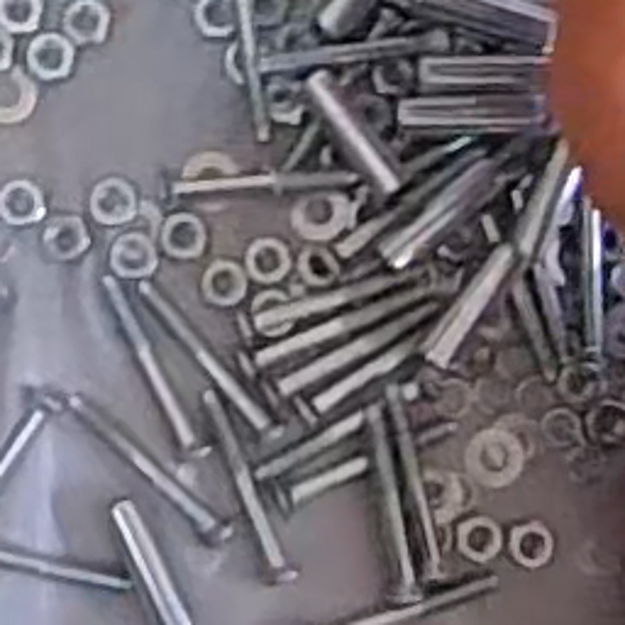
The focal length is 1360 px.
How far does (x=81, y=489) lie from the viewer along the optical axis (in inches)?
14.46

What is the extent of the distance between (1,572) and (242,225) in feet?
0.374

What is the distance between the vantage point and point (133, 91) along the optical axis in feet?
1.228

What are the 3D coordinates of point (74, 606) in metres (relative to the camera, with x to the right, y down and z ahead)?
(-0.064, 0.079, 0.366)

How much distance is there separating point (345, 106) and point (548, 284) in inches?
3.05

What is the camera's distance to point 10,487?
1.194 ft

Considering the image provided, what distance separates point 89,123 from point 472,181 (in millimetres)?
107

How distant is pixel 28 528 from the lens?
0.364 m

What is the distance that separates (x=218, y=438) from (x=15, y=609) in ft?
0.231

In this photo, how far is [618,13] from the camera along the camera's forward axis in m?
0.268

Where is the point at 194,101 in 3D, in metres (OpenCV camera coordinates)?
(-0.033, -0.059, 0.376)

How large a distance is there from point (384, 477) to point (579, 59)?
14.1cm

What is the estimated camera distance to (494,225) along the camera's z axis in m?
0.384

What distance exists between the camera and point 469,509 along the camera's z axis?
0.386 m

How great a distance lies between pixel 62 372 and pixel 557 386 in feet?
0.461

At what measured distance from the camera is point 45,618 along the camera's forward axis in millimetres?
364

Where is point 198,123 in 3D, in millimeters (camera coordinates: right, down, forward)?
(-32, -52, 376)

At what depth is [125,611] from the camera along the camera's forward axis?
369 mm

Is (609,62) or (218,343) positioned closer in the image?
(609,62)

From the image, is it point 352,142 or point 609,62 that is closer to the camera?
point 609,62
